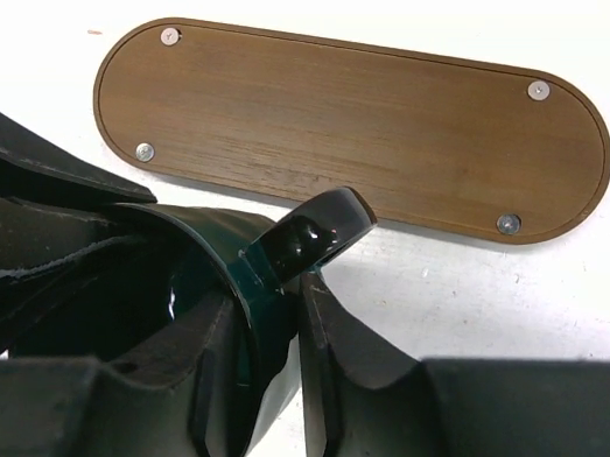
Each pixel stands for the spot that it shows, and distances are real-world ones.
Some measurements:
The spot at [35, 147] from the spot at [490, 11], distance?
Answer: 0.288 metres.
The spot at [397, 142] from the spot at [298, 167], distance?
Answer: 0.059 metres.
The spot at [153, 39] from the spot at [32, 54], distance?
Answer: 0.109 metres.
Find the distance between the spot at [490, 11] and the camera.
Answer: 0.296 metres.
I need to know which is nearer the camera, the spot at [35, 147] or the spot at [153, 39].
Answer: The spot at [35, 147].
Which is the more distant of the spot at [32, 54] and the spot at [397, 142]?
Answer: The spot at [32, 54].
